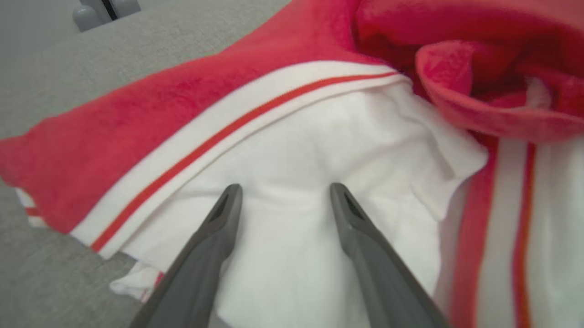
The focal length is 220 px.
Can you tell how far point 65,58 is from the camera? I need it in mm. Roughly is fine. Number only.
132
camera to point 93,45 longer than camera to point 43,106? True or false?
true
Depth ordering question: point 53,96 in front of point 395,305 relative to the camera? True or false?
false
